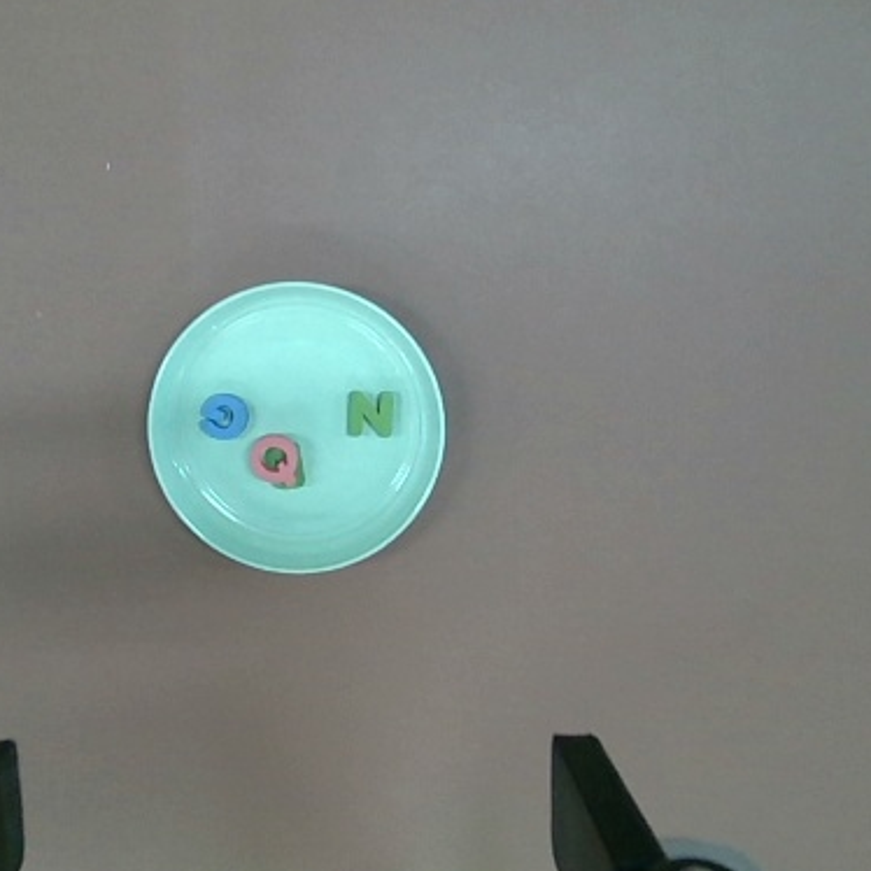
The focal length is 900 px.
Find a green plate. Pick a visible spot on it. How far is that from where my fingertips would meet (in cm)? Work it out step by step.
Where the fingertips would meet: pixel (286, 753), depth ≈ 16.4 cm
Green plate: pixel (327, 373), depth ≈ 61.6 cm
Forward = object depth - fingertip depth = 61.6 - 16.4 = 45.2 cm
Right of the fingertips ≈ -0.2 cm
Down from the fingertips ≈ -9.5 cm
Total distance = √(forward² + right² + down²) = √(45.2² + (-0.2)² + (-9.5)²) = 46.2 cm
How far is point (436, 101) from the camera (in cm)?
58.4
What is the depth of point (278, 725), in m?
0.667
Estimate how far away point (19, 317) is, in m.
0.614
